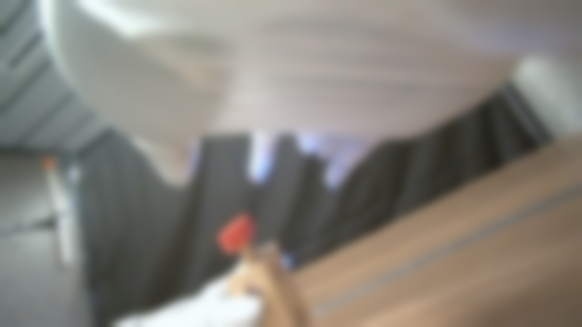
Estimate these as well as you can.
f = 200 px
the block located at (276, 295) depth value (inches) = 4.7
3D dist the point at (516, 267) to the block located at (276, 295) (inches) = 10.0
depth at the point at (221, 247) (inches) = 27.1
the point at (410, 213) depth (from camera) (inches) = 21.2
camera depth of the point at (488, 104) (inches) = 20.6
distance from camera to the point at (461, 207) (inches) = 16.0
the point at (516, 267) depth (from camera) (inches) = 8.0
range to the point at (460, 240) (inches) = 11.8
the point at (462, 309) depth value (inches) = 7.6
